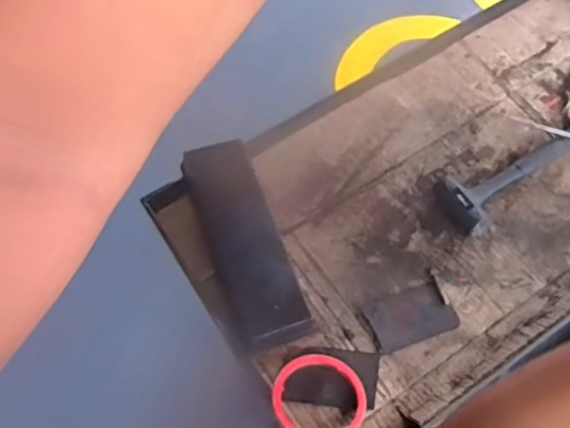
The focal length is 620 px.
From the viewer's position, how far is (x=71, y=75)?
0.218 metres

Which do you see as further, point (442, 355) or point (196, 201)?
point (196, 201)

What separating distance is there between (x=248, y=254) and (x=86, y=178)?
542 mm

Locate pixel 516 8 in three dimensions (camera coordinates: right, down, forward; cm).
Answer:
(38.4, -34.2, 100.9)

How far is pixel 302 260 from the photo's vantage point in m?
0.835

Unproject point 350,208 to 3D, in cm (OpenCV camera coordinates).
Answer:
(9.2, -0.8, 86.4)

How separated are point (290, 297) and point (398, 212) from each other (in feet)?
0.702

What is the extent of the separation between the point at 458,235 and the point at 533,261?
0.106 m

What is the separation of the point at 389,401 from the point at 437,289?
162 mm

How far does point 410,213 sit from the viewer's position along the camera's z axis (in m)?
0.855

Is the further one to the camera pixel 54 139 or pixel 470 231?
pixel 470 231

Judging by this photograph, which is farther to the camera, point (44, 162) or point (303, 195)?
point (303, 195)

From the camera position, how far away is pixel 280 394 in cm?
70.7

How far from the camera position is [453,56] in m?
0.966

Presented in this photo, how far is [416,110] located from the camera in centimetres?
92.7

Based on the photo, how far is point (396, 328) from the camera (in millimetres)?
770

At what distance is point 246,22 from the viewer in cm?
26.4

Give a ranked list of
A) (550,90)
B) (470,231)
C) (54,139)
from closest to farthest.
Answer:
(54,139) < (470,231) < (550,90)

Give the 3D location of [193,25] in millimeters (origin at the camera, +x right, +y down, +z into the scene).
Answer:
(-32, -69, 238)

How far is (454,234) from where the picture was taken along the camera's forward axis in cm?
83.3

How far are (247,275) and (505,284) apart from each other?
0.336 m

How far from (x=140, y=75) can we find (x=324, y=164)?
665mm

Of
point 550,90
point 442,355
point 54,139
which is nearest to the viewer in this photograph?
point 54,139
